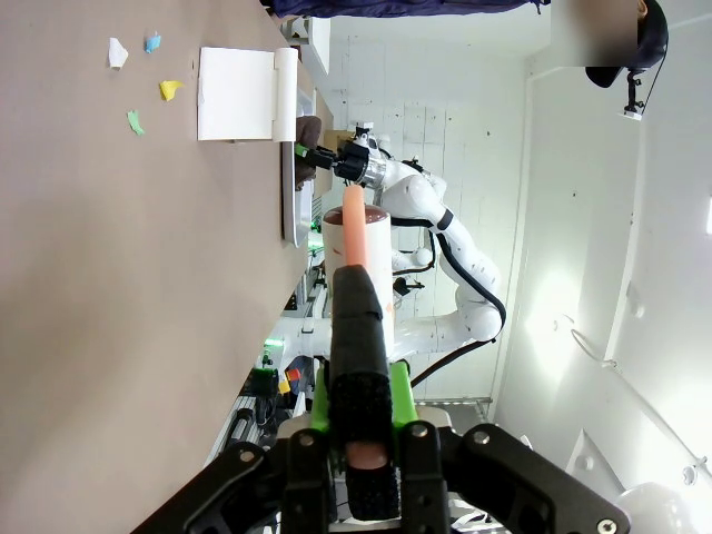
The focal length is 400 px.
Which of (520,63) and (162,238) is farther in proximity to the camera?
(520,63)

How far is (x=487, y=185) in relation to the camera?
4.055 m

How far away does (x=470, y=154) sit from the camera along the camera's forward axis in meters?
4.014

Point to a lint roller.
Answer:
(358, 238)

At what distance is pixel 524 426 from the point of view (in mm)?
3572

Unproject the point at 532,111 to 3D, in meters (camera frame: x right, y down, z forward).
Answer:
(1.722, -1.798, 3.602)

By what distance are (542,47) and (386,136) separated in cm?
191.9

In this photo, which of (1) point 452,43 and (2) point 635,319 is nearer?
(2) point 635,319

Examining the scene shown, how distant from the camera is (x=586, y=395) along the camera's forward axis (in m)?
2.509

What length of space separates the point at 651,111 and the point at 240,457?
2593mm

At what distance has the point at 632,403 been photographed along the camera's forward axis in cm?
195.9

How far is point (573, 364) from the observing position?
2760 mm

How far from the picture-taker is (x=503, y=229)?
4126 millimetres

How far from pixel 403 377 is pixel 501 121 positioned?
440.6 centimetres

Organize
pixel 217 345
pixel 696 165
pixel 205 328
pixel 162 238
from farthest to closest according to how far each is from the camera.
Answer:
pixel 696 165 → pixel 217 345 → pixel 205 328 → pixel 162 238

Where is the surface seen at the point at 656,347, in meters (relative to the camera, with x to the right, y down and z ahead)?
(1.614, 0.330, 1.791)

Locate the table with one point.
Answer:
(99, 278)

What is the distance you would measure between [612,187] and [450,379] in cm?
293.6

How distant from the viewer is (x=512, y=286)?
13.802 ft
